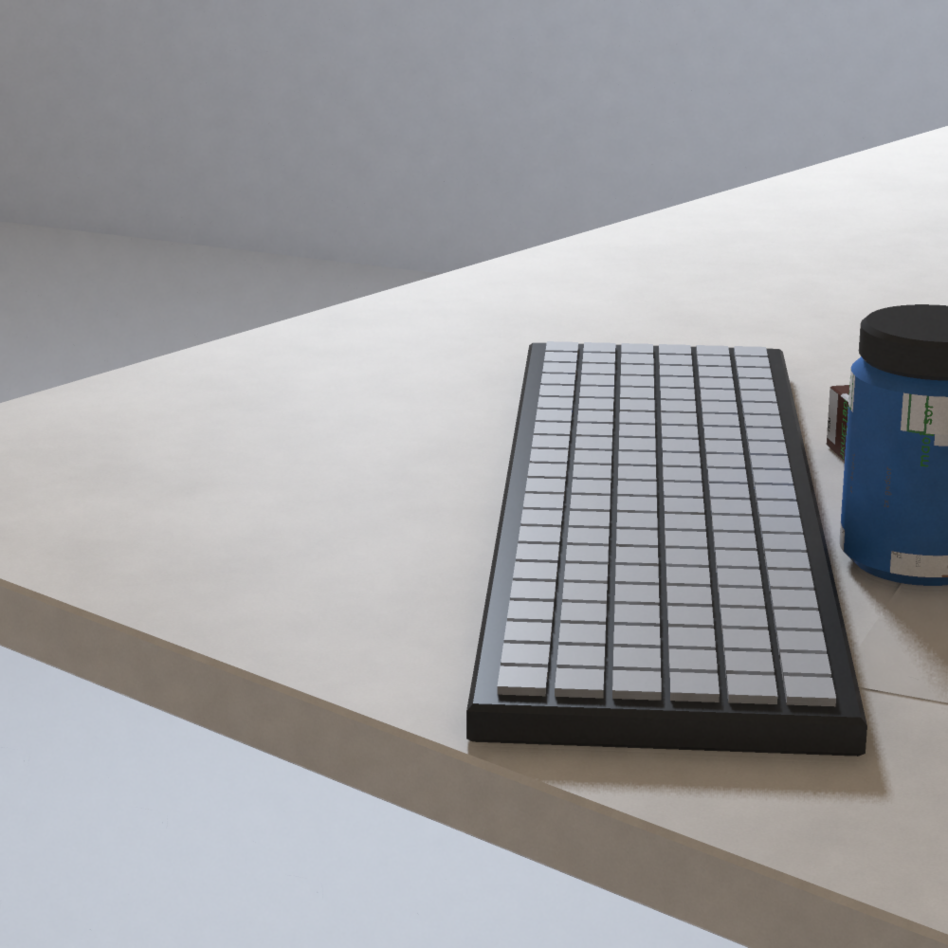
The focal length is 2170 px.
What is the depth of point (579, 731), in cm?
70.8
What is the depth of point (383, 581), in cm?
84.5
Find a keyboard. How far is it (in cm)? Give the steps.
Location: (662, 562)
Edges: (495, 539), (828, 552)
Apparent size = √((828 - 495)² + (552 - 539)²) = 333 px
True size ≈ 12.9 cm
Depth = focal length × true size / apparent size = 2170 × 12.9 / 333 = 84.1 cm
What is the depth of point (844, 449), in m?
0.980
